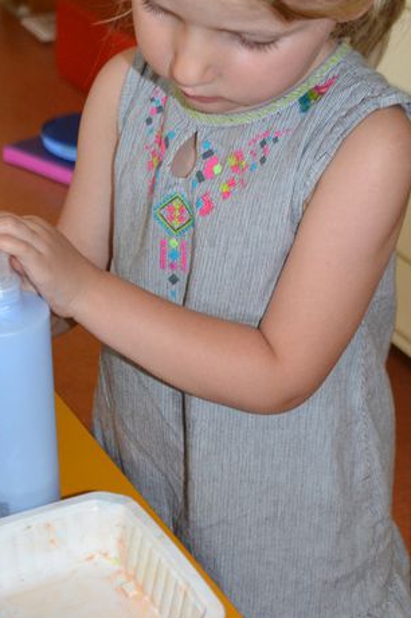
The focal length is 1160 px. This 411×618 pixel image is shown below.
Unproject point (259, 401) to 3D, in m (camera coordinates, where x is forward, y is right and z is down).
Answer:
(0.90, 0.04, 0.07)

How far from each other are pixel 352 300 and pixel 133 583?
11.0 inches

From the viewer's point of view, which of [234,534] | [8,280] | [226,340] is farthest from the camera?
[234,534]

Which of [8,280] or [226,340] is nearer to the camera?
[8,280]

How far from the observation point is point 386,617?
112 centimetres

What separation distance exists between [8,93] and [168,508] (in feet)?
10.0

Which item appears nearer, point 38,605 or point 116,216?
point 38,605

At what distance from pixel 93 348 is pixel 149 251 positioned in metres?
1.45

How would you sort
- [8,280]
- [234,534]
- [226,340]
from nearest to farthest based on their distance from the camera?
1. [8,280]
2. [226,340]
3. [234,534]

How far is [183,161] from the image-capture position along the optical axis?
3.28ft

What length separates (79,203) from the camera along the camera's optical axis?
111cm

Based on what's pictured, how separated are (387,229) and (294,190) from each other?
0.27 feet

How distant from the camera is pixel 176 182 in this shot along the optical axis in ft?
3.28

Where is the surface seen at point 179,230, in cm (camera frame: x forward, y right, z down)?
(100, -2, -7)

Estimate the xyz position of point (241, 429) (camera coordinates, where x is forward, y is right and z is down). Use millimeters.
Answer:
(1004, 31, 104)

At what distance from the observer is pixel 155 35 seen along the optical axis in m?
0.83

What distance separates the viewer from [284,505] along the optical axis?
1039 millimetres

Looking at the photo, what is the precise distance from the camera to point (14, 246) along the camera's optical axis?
78 centimetres

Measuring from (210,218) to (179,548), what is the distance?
305 mm

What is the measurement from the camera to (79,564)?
802mm

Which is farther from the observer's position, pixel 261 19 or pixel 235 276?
pixel 235 276

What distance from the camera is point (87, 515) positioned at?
810 mm

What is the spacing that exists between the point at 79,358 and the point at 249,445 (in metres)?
1.44
